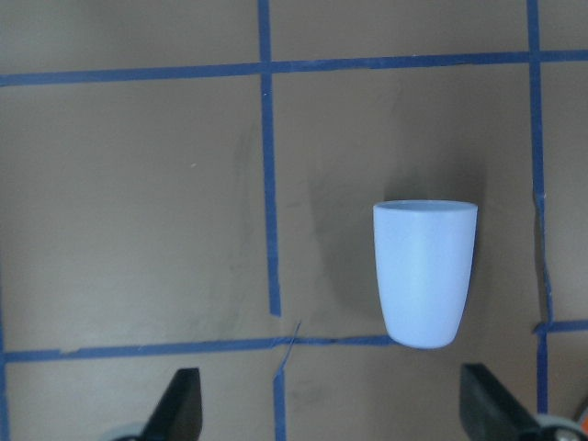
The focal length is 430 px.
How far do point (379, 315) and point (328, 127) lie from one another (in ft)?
0.562

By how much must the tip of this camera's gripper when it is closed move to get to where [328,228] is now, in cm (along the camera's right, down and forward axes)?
(1.7, -5.2, 21.2)

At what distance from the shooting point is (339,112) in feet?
1.209

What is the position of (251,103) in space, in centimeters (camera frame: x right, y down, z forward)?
(-3.8, -10.2, 36.7)

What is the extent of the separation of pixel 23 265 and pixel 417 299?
331mm

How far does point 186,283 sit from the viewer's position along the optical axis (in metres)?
0.372

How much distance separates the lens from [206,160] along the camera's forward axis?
14.50 inches

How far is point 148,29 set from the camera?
36.2 cm

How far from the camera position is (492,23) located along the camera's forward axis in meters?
0.368

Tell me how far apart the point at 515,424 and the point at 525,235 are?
307mm

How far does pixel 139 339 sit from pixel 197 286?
0.069m

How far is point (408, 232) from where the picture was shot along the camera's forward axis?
1.001 feet

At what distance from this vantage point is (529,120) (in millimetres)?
372

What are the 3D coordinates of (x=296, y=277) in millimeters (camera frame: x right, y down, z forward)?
(1, 49, 374)

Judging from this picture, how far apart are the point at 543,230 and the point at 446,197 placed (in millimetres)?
92

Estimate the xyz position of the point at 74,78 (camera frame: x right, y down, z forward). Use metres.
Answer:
(-0.188, -0.123, 0.363)

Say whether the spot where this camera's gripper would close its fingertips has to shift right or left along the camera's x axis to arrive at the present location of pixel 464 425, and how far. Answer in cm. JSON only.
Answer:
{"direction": "right", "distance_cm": 4.5}

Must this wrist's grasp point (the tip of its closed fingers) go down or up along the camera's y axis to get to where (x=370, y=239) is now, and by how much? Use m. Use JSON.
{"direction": "up", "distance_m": 0.042}

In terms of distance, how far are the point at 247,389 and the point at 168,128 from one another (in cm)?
23.8

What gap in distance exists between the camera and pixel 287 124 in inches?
14.49

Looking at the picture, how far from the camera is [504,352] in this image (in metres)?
0.380

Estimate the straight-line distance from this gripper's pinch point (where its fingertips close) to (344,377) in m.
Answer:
0.234
